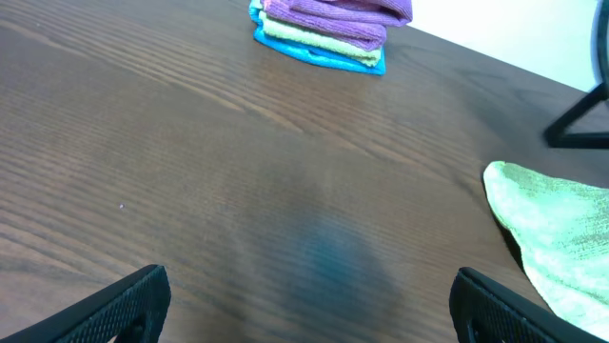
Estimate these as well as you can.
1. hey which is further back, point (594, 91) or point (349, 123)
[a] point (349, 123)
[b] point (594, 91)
a
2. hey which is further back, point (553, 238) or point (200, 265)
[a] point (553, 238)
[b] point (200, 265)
a
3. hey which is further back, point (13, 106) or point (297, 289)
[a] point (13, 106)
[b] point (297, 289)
a
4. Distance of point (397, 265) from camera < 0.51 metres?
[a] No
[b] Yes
b
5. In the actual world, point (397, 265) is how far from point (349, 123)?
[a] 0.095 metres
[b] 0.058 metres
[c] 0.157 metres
c
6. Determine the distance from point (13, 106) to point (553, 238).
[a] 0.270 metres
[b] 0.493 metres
b
